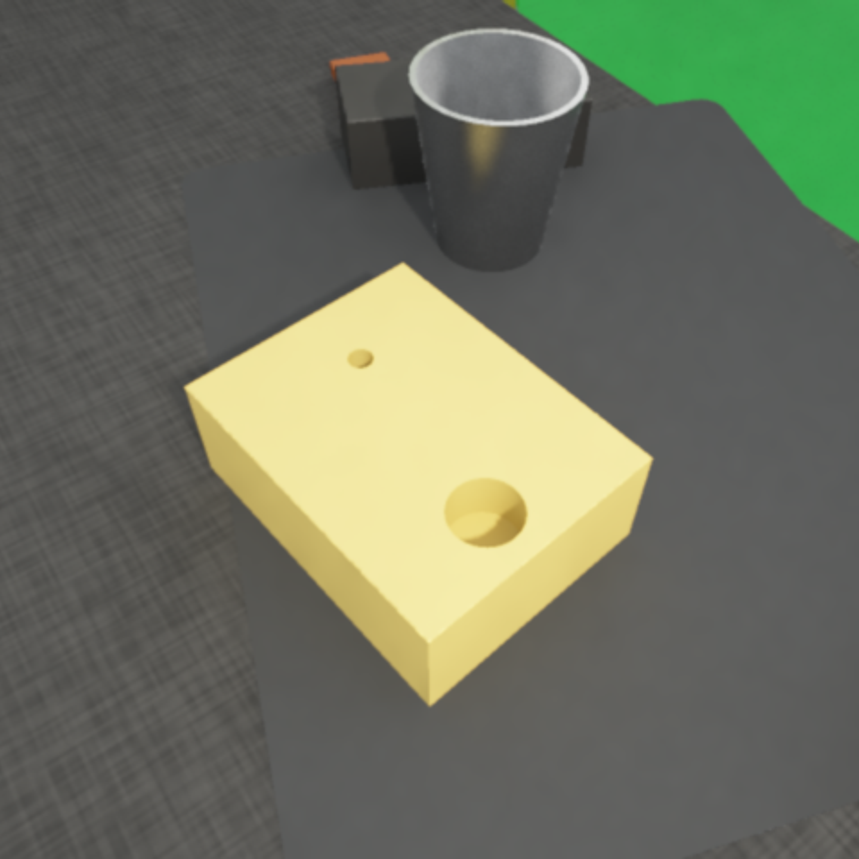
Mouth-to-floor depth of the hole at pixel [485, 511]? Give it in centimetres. ~2.3 centimetres
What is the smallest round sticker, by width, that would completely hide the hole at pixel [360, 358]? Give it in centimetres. ~1.1 centimetres
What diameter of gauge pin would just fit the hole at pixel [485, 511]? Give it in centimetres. ~3.1 centimetres
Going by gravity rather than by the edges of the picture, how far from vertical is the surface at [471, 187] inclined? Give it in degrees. ~8 degrees
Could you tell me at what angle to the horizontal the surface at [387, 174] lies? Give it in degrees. ~90 degrees
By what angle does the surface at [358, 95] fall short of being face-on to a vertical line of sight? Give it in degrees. ~0 degrees
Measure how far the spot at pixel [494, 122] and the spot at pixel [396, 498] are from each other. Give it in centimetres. ~18.5 centimetres
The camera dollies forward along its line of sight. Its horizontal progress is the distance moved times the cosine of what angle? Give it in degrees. ~52 degrees
